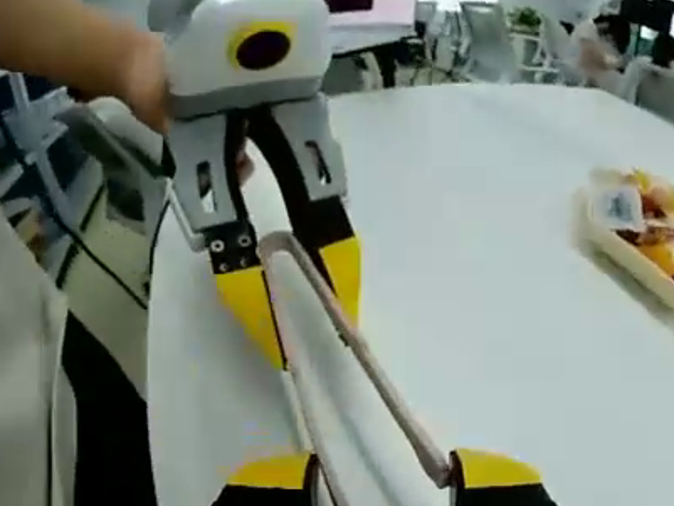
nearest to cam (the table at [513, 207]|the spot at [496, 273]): spot at [496, 273]
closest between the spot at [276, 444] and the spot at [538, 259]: spot at [276, 444]
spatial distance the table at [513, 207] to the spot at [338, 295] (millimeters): 238
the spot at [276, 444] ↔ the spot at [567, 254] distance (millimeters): 265
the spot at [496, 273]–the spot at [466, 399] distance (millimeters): 110
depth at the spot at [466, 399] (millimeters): 175
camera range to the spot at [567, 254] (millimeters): 256
